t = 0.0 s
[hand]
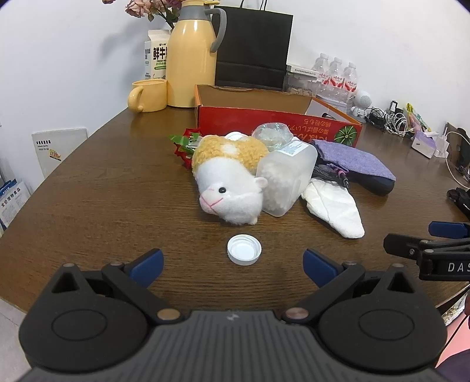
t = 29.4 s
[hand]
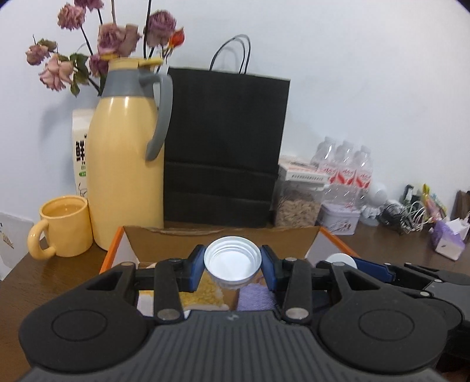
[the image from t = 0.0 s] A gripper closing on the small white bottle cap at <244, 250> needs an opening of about 3.1 cm.
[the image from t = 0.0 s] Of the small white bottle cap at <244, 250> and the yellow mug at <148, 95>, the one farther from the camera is the yellow mug.
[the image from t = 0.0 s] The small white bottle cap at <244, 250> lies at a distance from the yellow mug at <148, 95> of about 47.3 cm.
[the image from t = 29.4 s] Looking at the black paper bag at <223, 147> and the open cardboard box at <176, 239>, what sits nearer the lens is the open cardboard box.
